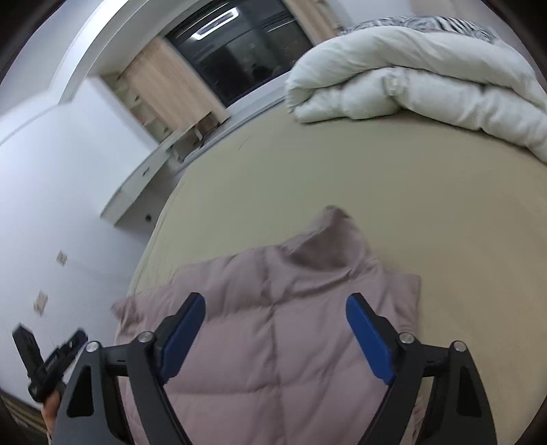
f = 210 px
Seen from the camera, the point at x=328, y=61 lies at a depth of 0.429 meters.
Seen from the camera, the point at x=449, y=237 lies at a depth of 0.201 meters.
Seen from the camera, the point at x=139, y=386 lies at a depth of 0.044 meters.
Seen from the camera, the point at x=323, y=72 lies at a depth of 0.474 meters.
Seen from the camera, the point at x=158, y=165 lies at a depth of 1.706 meters.
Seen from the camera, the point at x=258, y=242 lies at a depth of 0.404 meters.
